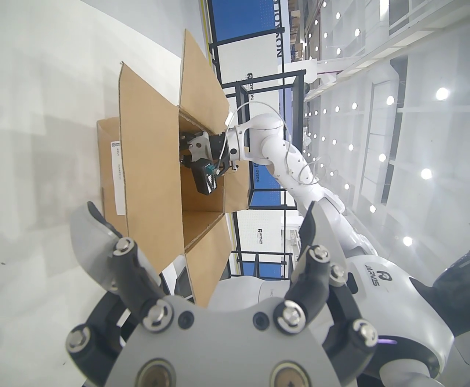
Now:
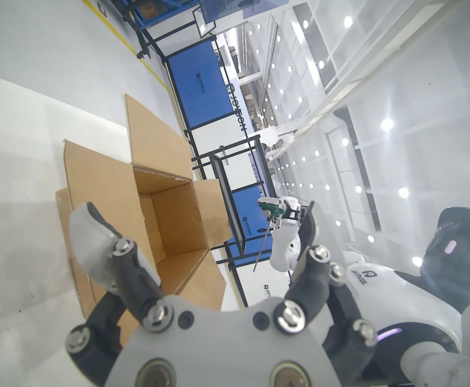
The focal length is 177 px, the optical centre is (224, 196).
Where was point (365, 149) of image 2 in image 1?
[408, 115]
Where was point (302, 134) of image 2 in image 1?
[346, 78]
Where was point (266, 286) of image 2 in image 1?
[259, 230]
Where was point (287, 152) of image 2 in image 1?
[321, 96]
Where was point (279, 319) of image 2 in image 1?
on the gripper
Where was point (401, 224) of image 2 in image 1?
[409, 204]
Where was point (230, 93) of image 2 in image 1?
[275, 3]
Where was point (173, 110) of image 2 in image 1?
[197, 13]
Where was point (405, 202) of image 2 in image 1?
[424, 183]
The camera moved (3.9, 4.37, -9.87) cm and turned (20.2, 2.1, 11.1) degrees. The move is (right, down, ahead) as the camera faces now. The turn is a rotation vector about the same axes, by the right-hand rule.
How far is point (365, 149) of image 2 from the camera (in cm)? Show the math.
In image 1: (408, 115)
Lens distortion: too large to triangulate
Depth by eye ≈ 412.7 cm
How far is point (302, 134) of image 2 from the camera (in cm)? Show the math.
In image 1: (346, 78)
Lens distortion: too large to triangulate
Depth by eye ≈ 563.3 cm
